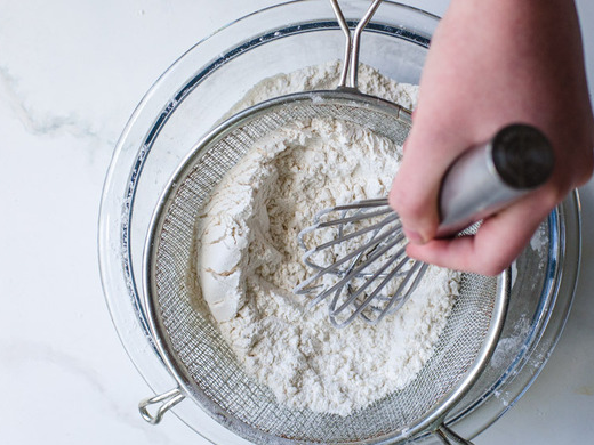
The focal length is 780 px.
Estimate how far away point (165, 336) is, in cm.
40.9
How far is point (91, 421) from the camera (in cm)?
46.9
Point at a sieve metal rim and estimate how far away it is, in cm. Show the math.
Position in the image: (211, 404)
Endpoints: (191, 151), (396, 442)
Size in pixels = √((396 - 191)² + (442 - 151)²) = 356 px
Actual size ≈ 18.5 cm
Depth = focal length · actual size / size in pixels = 780 · 18.5 / 356 = 40.5 cm
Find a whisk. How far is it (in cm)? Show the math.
Position in the image: (380, 237)
Endpoints: (296, 292), (547, 142)
Size in pixels = √((547 - 296)² + (292 - 142)²) = 292 px
Actual size ≈ 14.8 cm
Depth = focal length · actual size / size in pixels = 780 · 14.8 / 292 = 39.5 cm
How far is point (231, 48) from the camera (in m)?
0.429
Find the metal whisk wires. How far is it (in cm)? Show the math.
Position in the image: (358, 261)
Endpoints: (338, 205), (379, 321)
Size in pixels = √((379 - 338)² + (321 - 205)²) = 123 px
Actual size ≈ 6.7 cm
Depth = focal length · actual size / size in pixels = 780 · 6.7 / 123 = 42.5 cm
